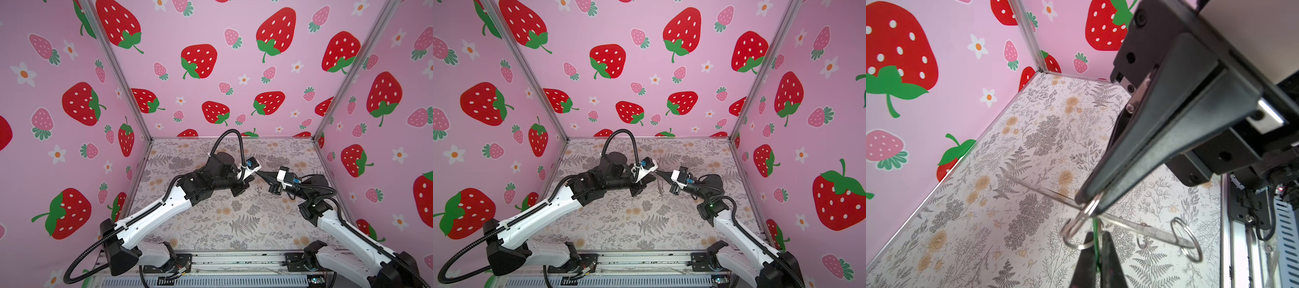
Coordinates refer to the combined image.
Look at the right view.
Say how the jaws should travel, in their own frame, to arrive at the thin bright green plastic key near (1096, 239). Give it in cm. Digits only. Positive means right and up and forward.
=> -0.1, 0.9, -0.6
